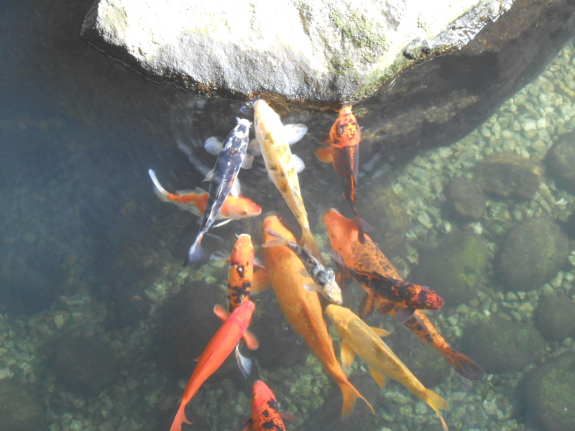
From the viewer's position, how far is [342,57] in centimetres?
361

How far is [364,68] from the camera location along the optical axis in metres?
3.65

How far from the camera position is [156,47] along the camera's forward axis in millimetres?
3494

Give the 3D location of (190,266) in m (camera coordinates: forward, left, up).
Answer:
(5.02, 1.28, -0.66)

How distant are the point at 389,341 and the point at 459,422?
1.50 metres

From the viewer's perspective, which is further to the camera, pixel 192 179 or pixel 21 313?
pixel 21 313

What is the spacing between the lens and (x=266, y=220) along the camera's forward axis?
4559 mm

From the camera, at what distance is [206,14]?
3551 mm

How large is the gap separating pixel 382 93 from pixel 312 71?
0.84 m

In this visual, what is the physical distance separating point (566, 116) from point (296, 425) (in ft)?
22.4

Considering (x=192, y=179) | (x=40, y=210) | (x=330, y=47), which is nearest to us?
(x=330, y=47)

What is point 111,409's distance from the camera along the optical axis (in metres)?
4.79

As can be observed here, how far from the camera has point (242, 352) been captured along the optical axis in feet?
15.3

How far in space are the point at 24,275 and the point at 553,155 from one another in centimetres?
847

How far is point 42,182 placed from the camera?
5.02 meters

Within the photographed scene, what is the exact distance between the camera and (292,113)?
3.87 metres

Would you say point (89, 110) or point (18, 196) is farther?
point (18, 196)

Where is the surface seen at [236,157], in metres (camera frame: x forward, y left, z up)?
(3.74, 0.50, 0.56)

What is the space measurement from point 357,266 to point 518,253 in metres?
3.14

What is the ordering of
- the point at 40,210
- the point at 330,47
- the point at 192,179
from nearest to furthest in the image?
the point at 330,47, the point at 192,179, the point at 40,210

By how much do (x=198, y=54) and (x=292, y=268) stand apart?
2374mm

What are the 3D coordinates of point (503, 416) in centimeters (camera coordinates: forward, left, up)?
(535, -302, -282)

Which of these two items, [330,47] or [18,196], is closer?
[330,47]
